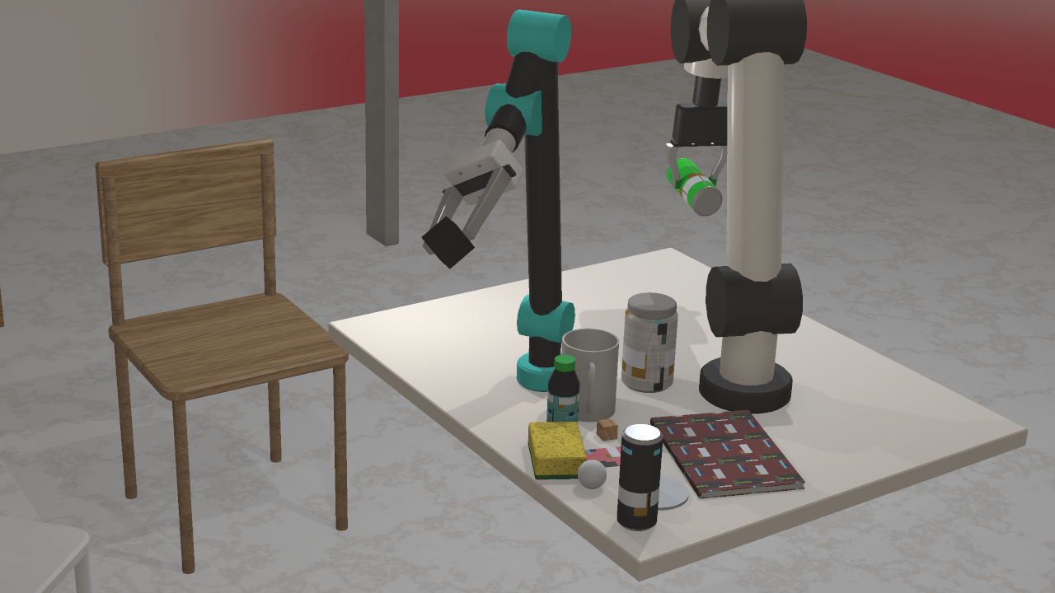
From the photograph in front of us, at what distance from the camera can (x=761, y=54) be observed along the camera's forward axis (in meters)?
2.305

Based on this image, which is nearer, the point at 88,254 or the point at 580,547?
the point at 580,547

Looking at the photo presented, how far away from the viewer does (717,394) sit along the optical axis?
2.410 meters

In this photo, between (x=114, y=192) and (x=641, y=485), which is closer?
(x=641, y=485)

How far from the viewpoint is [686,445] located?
7.482 ft

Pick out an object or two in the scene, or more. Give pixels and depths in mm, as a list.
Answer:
- cube (607,429): 2302 mm
- bottle (563,391): 2271 mm

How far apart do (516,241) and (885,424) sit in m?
3.252

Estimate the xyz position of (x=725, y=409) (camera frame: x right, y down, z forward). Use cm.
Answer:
(30.0, 17.2, 241.2)

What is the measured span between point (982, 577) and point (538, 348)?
1.690 m

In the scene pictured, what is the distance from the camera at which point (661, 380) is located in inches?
96.44

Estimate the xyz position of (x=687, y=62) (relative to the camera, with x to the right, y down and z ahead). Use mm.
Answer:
(257, -376, 2550)

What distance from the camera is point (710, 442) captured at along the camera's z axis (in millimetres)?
2292

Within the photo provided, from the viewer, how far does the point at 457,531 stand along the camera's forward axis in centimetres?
376.9

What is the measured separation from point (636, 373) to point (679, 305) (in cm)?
36.5

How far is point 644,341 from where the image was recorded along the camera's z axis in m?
2.421

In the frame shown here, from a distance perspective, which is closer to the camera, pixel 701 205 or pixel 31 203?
pixel 701 205

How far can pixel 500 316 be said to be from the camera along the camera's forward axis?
2.714 meters

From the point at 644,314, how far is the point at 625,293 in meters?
0.419
